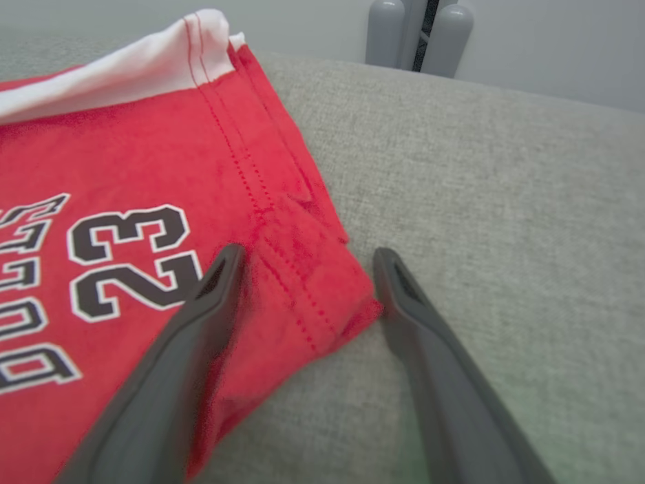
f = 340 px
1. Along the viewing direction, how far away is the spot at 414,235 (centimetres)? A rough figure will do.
Estimated at 11 cm.
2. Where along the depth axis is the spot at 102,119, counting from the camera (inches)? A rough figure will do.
The depth is 5 in.
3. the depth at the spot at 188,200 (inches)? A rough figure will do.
It's 4 in away.
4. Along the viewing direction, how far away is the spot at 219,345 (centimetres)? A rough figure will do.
The spot at 219,345 sits about 8 cm away.
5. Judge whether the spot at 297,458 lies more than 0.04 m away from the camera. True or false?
true
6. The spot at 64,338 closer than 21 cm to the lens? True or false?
true
